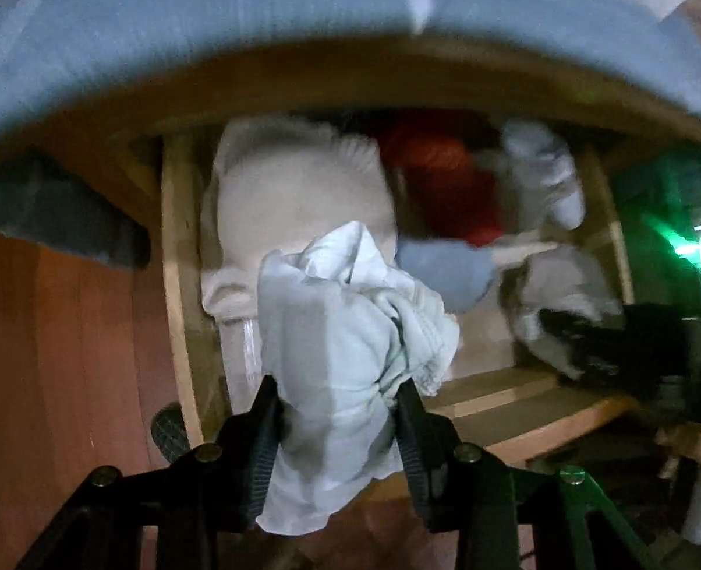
| point column 106, row 437 camera distance | 489mm |
| point column 84, row 461 range from camera | 472mm |
| distance camera to point column 383, row 428 | 114mm |
